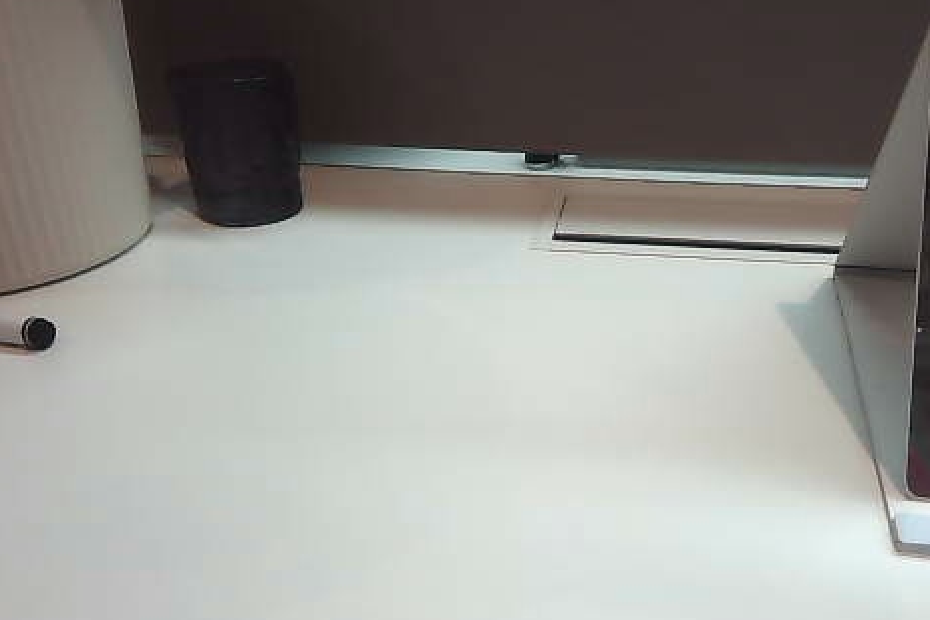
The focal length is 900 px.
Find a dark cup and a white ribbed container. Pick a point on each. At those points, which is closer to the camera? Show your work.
Dark cup: at (237, 104), depth ≈ 59.8 cm
White ribbed container: at (32, 175), depth ≈ 51.2 cm
Compare the depths: 51.2 < 59.8
Answer: white ribbed container
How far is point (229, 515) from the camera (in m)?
0.362
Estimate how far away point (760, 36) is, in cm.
65.5
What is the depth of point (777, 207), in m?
0.674
